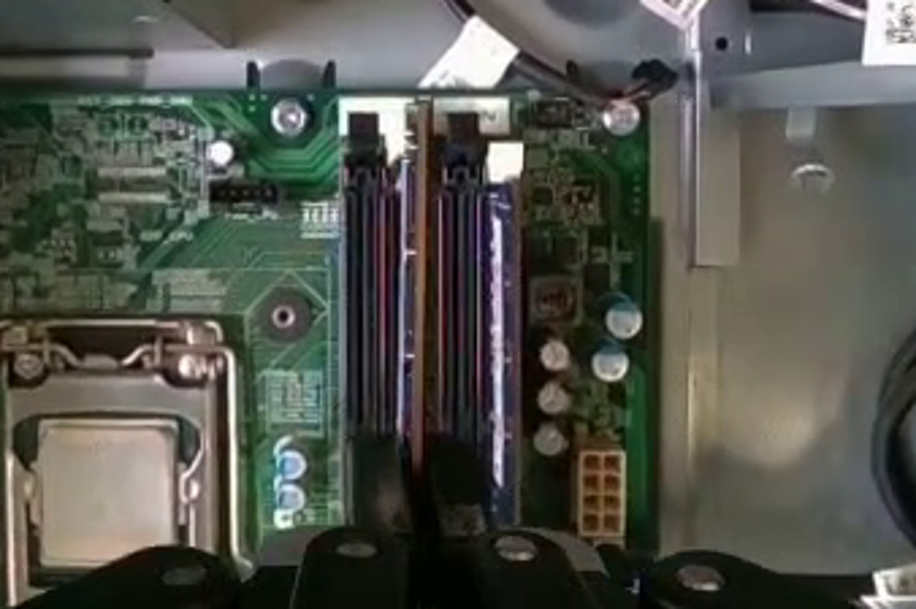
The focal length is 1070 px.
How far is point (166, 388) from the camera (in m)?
0.232
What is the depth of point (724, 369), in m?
0.252
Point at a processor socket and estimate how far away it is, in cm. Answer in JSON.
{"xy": [120, 407], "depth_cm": 23.1}
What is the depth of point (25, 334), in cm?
23.3
